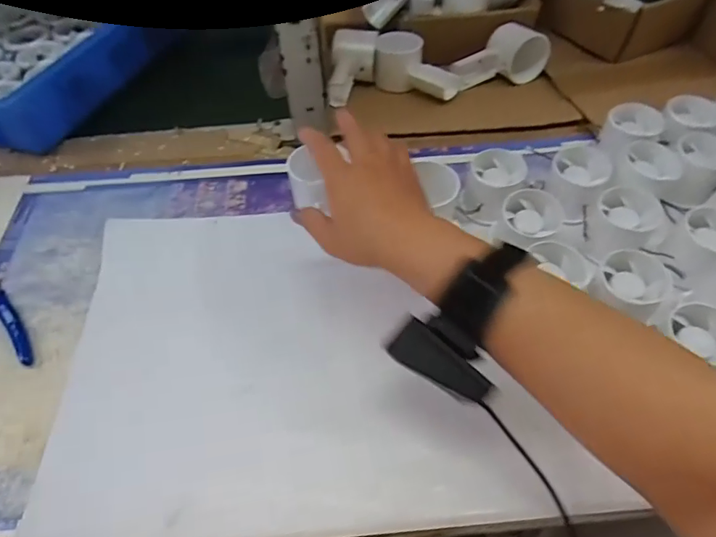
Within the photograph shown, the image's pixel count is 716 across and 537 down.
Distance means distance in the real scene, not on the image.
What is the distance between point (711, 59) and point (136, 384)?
2.572ft

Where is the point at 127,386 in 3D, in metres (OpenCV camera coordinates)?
(-0.181, 0.093, 0.368)

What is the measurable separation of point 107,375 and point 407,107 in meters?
0.434

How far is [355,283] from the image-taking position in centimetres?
39.9

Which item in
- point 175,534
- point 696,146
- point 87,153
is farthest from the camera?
point 87,153

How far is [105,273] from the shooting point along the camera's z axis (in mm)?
438

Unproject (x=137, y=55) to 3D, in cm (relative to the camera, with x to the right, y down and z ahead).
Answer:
(-29.6, -28.6, 62.9)

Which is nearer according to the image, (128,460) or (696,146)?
(128,460)

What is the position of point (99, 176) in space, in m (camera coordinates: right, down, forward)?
(-0.289, -0.103, 0.523)

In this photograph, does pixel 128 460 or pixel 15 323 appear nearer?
pixel 128 460

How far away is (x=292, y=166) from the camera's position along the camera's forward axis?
0.442 meters

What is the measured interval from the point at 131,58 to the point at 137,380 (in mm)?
464

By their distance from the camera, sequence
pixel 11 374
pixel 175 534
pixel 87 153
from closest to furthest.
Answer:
pixel 175 534, pixel 11 374, pixel 87 153

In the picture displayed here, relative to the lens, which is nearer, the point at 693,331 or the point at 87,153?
the point at 693,331

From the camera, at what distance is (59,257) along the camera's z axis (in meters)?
0.456

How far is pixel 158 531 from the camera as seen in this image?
1.036ft

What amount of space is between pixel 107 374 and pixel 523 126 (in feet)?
1.637

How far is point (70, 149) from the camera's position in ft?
1.811

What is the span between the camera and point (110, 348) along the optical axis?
1.266 feet

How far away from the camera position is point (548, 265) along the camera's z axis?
0.387m

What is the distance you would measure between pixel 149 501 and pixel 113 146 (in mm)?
407

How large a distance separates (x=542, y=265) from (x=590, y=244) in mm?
68

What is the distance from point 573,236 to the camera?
435 mm
